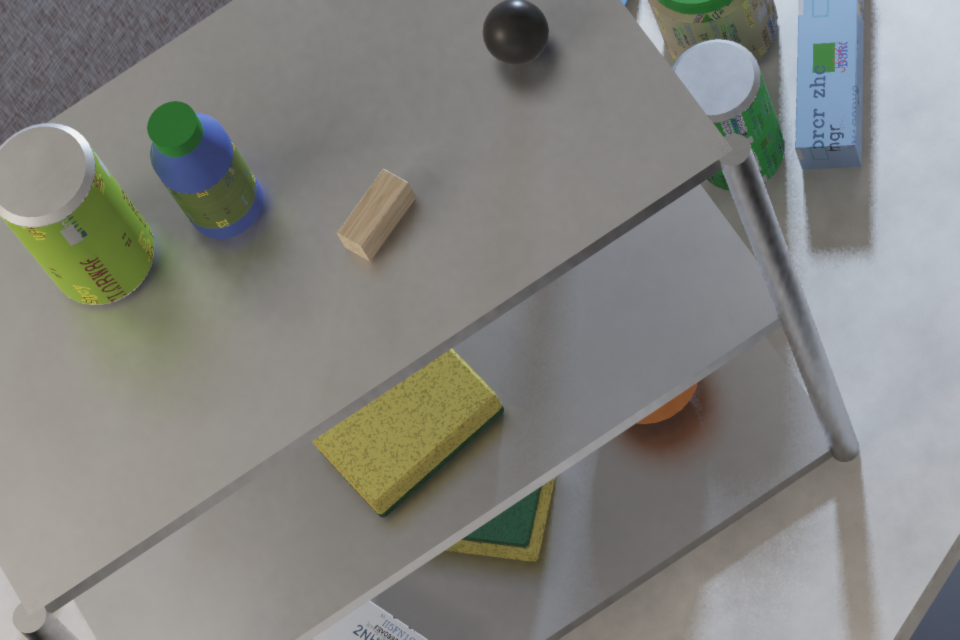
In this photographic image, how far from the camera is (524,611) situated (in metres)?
2.568

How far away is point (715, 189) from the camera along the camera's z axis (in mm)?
2679

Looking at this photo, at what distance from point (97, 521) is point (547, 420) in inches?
13.85

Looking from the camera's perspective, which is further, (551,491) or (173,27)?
(173,27)

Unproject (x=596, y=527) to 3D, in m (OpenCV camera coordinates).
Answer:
(0.082, 0.147, 2.580)

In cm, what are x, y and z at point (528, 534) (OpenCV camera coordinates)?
(3.4, 15.0, 255.1)

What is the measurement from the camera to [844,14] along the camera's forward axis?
105.18 inches

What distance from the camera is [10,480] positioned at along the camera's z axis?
2.163m

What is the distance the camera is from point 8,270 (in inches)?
87.42

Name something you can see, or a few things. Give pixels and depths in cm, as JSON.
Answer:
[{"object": "bottle", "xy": [203, 171], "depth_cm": 212.4}, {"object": "ball", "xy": [515, 32], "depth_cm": 216.3}]

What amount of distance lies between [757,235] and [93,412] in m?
0.417

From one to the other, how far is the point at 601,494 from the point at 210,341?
499mm

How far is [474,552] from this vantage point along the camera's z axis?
2587 millimetres

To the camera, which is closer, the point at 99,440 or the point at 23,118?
the point at 99,440

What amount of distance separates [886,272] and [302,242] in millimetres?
594

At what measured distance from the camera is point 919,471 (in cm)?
255.6

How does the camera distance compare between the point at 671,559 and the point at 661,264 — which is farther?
the point at 671,559

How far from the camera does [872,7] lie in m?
2.709
